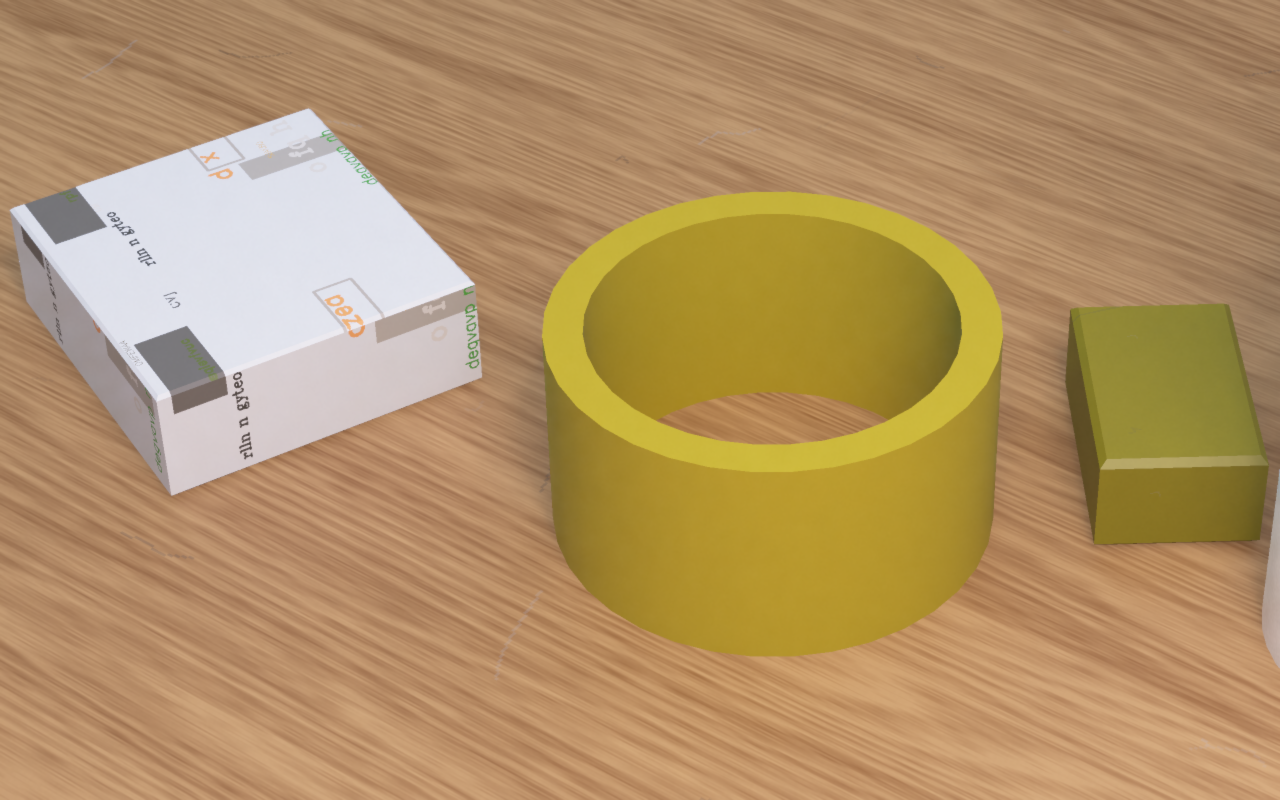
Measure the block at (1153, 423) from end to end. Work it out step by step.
Physical size ≈ 4.0 cm
Edges: (1073, 426), (1257, 421)
Apparent size = √((1257 - 1073)² + (426 - 421)²) = 184 px
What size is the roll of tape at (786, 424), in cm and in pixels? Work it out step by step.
Physical size ≈ 9.0 cm
Edges: (547, 424), (997, 424)
Apparent size = 997 - 547 = 450 px
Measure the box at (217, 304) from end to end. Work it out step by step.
Physical size ≈ 8.3 cm
Edges: (71, 360), (420, 227)
Apparent size = √((420 - 71)² + (360 - 227)²) = 373 px
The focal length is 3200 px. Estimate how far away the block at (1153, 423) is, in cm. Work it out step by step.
Distance = focal length · physical size / apparent size = 3200 · 4.0 / 184 = 69.6 cm
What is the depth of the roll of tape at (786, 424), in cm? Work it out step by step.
Distance = focal length · physical size / apparent size = 3200 · 9.0 / 450 = 64.0 cm
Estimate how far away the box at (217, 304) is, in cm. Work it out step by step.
Distance = focal length · physical size / apparent size = 3200 · 8.3 / 373 = 71.2 cm
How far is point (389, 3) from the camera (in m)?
0.831
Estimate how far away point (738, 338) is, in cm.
69.1
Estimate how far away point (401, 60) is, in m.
0.809
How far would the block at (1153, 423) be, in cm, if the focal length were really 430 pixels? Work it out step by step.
Distance = focal length · physical size / apparent size = 430 · 4.0 / 184 = 9.3 cm
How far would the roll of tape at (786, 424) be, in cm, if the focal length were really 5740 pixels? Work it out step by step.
Distance = focal length · physical size / apparent size = 5740 · 9.0 / 450 = 114.8 cm
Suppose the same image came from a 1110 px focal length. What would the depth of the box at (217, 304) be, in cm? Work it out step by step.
Distance = focal length · physical size / apparent size = 1110 · 8.3 / 373 = 24.7 cm
